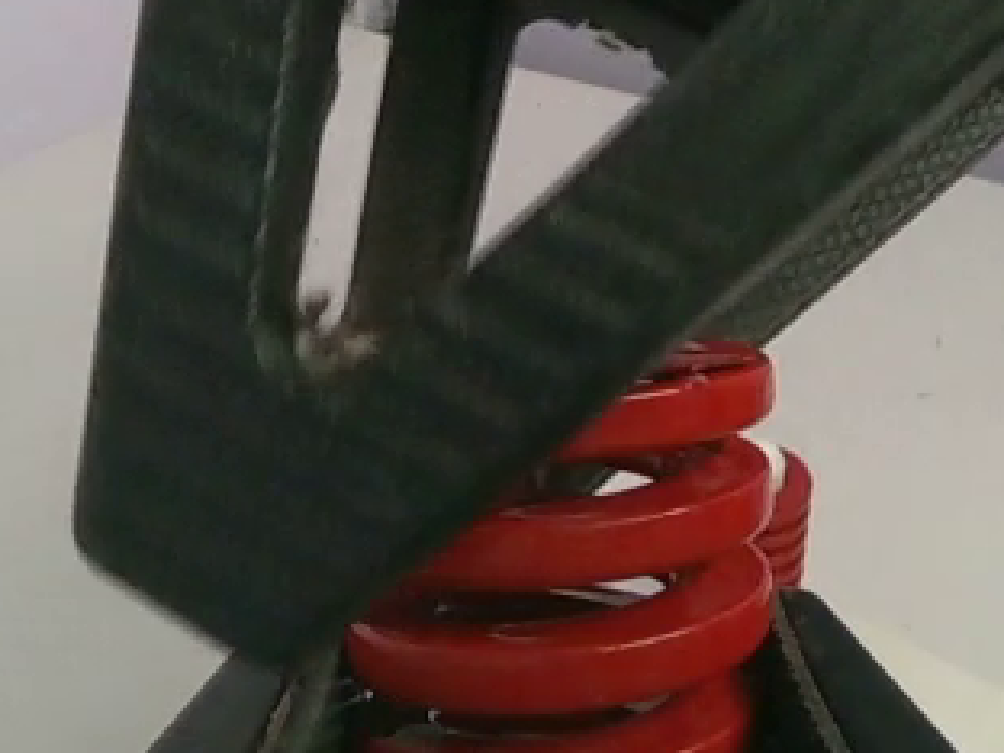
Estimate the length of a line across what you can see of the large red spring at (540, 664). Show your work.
Physical span ≈ 2.7 cm
Endpoints: (352, 664), (744, 664)
Apparent span = 744 - 352 = 392 px
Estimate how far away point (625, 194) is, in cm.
6.4
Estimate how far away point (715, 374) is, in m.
0.090
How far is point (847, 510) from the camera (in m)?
0.412
